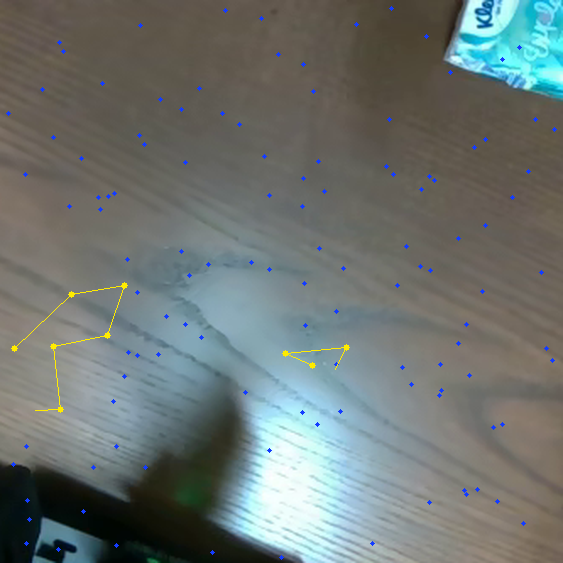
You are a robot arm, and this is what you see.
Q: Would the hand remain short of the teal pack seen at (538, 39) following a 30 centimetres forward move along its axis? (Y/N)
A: N.
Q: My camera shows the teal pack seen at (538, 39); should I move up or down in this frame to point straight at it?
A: In the wrist camera image, pointing straight at the teal pack seen at (538, 39) requires the gripper to move up.
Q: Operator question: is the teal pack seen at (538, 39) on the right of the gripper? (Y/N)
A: Y.
